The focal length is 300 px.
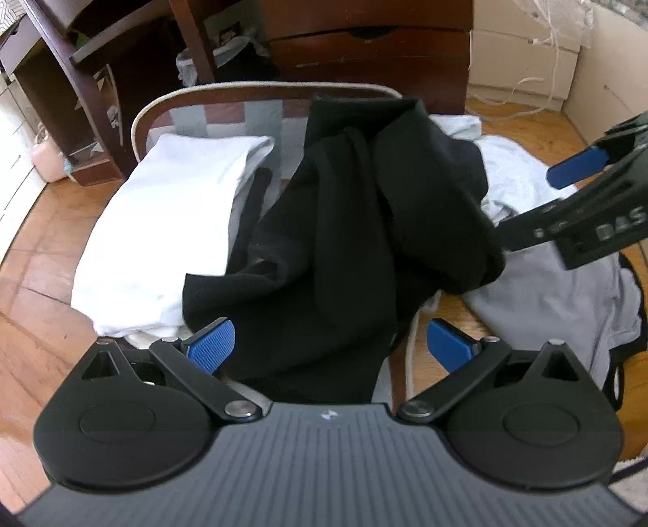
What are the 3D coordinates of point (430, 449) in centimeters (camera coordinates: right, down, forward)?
(2.0, 3.6, 5.0)

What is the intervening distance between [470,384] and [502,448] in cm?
2.5

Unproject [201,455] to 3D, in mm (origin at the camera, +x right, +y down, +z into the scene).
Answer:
(-25, 37, 47)

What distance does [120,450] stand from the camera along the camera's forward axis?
4.3 cm

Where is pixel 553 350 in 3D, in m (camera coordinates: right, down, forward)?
(0.073, 0.027, 0.076)

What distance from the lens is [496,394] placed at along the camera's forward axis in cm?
6.3

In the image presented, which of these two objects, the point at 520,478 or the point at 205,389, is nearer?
the point at 520,478

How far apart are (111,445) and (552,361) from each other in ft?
0.398

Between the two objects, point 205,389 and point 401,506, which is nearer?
point 401,506

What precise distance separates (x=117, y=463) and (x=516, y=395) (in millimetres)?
91

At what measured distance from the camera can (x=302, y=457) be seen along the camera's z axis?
0.050 metres

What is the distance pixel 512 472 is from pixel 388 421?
1.17 inches

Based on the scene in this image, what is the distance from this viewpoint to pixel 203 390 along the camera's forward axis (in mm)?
70

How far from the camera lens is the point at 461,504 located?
37mm

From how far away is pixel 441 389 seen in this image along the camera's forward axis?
70mm

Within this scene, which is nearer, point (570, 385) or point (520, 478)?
point (520, 478)

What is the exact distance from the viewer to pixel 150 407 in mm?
57

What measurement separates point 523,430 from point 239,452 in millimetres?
60

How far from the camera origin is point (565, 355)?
72 mm

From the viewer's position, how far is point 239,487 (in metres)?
0.042
